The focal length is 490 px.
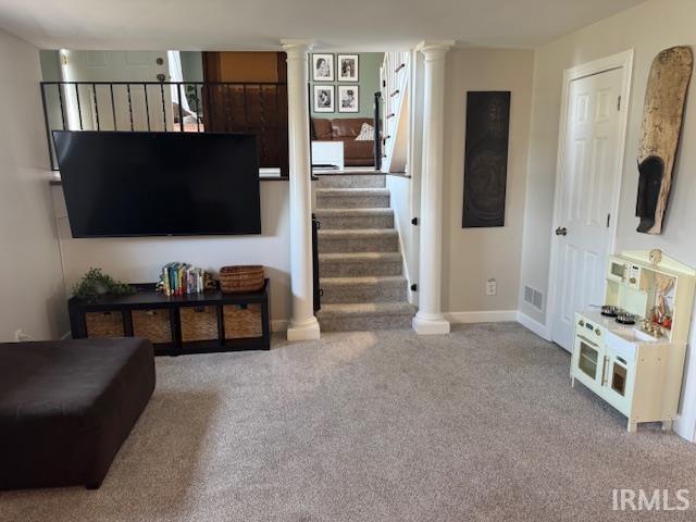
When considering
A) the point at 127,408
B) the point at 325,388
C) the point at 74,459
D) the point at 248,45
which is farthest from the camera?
the point at 248,45

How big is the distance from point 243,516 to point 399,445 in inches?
34.4

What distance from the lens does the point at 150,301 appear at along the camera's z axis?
12.3 ft

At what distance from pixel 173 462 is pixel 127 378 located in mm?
505

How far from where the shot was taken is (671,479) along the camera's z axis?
7.46 feet

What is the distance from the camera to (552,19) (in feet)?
10.4

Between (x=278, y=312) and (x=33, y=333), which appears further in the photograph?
(x=278, y=312)

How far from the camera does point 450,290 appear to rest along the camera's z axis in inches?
175

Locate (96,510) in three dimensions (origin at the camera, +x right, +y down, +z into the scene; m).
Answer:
(-1.06, 1.06, 2.09)

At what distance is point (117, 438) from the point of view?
2420mm

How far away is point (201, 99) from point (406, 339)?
3.68 meters

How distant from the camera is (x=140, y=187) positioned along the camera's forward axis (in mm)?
3854

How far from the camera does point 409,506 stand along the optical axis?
2102 mm

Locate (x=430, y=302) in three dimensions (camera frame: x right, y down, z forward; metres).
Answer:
(0.70, 0.36, 4.23)

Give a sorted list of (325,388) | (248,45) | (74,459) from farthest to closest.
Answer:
(248,45), (325,388), (74,459)

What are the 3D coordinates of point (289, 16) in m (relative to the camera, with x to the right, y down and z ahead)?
(-0.36, -1.52, 3.07)

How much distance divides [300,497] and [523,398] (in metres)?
1.58

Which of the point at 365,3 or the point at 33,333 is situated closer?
the point at 365,3

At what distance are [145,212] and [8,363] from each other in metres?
1.64

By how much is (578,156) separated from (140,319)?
347 cm

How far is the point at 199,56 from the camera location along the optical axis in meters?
6.20

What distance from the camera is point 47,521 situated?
2.03m

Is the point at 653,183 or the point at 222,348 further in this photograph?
the point at 222,348
